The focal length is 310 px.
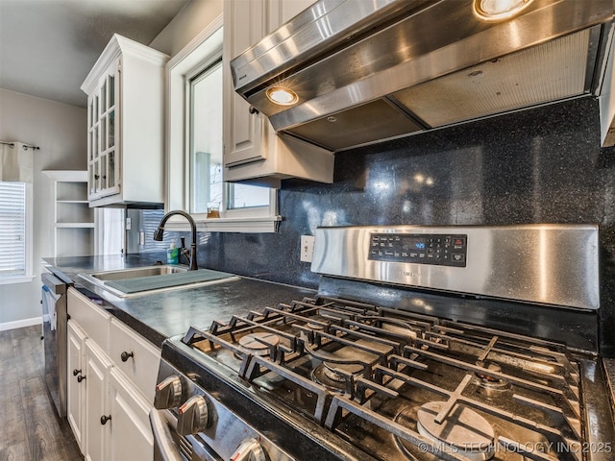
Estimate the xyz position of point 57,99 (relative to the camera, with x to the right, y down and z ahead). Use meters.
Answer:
(-3.08, -1.62, 3.76)

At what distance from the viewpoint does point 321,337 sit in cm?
62

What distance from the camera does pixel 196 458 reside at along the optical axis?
58 centimetres

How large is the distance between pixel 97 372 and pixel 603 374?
4.86 feet

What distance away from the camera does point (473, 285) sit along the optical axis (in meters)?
0.75

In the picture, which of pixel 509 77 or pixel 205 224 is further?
pixel 205 224

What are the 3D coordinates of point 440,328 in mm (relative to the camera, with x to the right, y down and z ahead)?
(306, 226, 702)

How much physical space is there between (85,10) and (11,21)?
69cm

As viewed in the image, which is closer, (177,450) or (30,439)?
(177,450)

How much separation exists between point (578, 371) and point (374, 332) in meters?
0.37

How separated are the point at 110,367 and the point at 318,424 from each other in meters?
0.96

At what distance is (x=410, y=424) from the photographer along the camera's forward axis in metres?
0.40

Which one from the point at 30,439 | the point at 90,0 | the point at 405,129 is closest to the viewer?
the point at 405,129

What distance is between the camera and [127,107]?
6.75 ft

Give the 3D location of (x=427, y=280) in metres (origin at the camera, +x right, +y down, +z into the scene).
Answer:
(0.32, 0.14, 0.82)

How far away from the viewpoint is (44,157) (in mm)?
3746

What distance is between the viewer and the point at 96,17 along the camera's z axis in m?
2.27

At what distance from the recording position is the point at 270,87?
32.5 inches

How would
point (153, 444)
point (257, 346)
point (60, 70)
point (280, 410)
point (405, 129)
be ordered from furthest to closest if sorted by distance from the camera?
1. point (60, 70)
2. point (405, 129)
3. point (153, 444)
4. point (257, 346)
5. point (280, 410)

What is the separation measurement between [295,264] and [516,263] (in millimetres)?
819

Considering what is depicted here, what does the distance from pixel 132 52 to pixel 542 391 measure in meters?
2.64

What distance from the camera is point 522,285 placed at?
2.25ft
